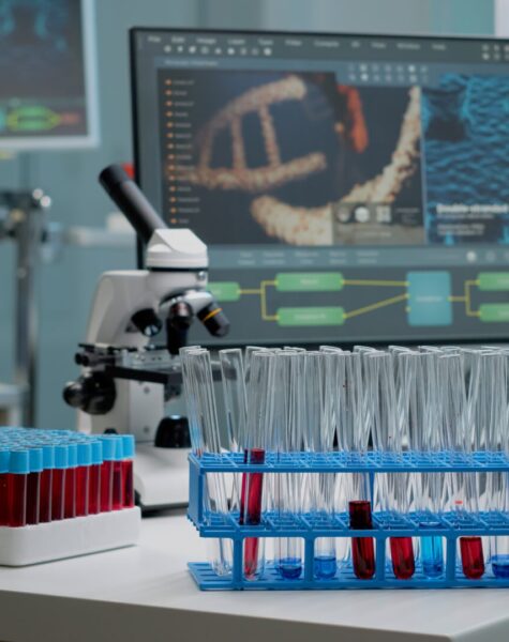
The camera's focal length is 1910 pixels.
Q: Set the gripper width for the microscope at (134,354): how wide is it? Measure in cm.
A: 14.4cm
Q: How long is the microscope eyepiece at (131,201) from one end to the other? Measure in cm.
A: 8.2cm
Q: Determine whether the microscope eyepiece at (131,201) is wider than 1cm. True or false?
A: true
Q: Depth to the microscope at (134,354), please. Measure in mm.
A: 1953mm
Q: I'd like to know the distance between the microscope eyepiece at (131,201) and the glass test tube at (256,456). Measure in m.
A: 0.469m
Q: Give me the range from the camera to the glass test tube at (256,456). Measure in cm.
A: 157.7cm
